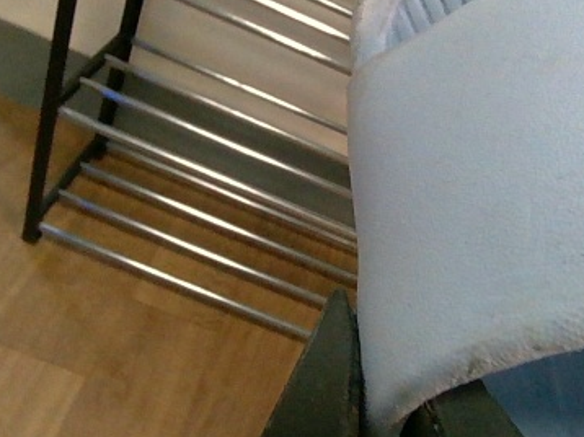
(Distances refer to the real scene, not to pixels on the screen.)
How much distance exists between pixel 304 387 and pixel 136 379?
0.62 metres

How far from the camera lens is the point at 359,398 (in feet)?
0.24

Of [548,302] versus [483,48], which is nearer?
[548,302]

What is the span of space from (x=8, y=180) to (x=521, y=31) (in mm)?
782

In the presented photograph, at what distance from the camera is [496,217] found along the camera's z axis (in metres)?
0.07

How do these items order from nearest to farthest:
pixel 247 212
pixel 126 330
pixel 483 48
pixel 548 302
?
pixel 548 302, pixel 483 48, pixel 126 330, pixel 247 212

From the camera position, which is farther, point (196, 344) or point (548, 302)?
point (196, 344)

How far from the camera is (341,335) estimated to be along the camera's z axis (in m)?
0.08

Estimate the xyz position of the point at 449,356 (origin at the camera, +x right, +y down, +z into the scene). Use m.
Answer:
(0.017, 0.015, 0.069)

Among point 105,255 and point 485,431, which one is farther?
point 105,255

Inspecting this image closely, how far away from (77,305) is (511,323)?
0.68 m

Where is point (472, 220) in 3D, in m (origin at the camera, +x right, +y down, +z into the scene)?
(0.021, 0.000, 0.074)

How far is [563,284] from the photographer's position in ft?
0.21

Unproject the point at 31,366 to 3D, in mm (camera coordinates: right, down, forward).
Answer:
(-245, 138, 635)

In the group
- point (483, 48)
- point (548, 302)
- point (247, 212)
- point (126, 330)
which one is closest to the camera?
point (548, 302)

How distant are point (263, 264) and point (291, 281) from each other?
0.04m

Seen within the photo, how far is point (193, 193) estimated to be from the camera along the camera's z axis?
846 millimetres

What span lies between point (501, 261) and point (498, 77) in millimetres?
26

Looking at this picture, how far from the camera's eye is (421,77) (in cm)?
9.3

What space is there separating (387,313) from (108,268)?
693mm

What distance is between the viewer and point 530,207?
70 mm

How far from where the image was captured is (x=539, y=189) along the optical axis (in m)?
0.07

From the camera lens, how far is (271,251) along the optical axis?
83.0 centimetres
